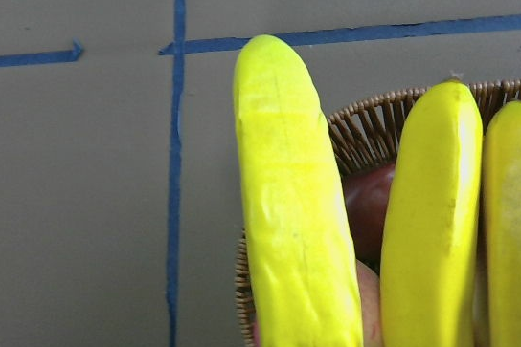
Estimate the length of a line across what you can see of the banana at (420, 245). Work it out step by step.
Physical size ≈ 4.0 cm
Edges: (383, 245), (475, 246)
Size in pixels = √((475 − 383)² + (246 − 245)²) = 92 px
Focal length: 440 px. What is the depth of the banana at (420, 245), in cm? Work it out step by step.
Depth = focal length × physical size / size in pixels = 440 × 4.0 / 92 = 19.1 cm
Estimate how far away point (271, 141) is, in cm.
13.4
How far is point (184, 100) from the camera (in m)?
0.345
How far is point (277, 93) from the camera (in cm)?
14.3
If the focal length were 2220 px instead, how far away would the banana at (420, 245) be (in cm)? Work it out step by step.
Depth = focal length × physical size / size in pixels = 2220 × 4.0 / 92 = 96.5 cm
